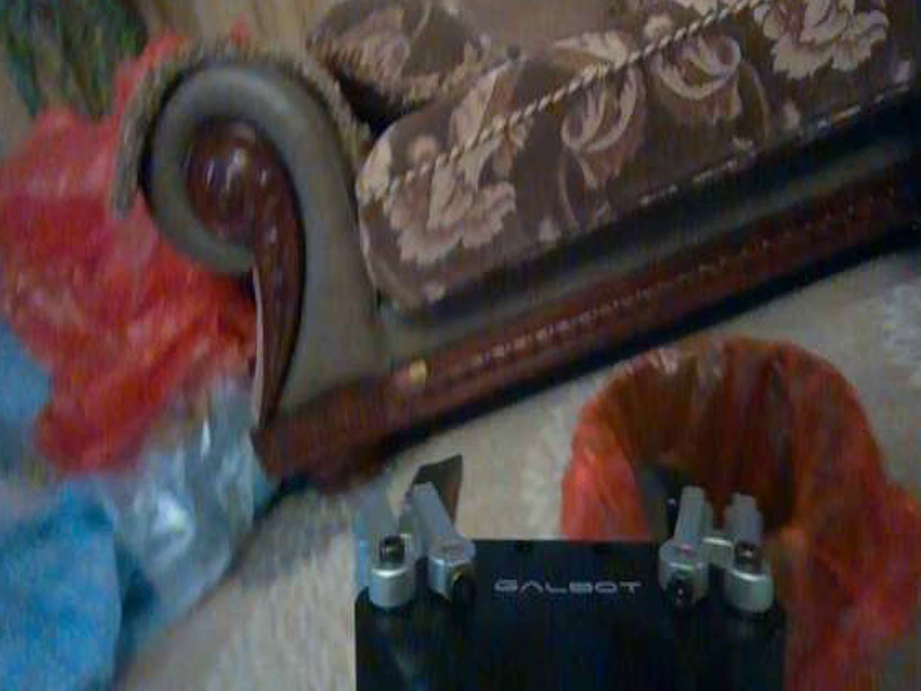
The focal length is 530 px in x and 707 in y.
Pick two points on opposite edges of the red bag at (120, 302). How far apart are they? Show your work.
True size ≈ 65.4 cm
Edges: (71, 114), (153, 423)
Apparent size = sqrt((153 - 71)^2 + (423 - 114)^2) = 320 px
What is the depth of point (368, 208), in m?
0.815
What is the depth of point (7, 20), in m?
1.408
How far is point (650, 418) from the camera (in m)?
0.520
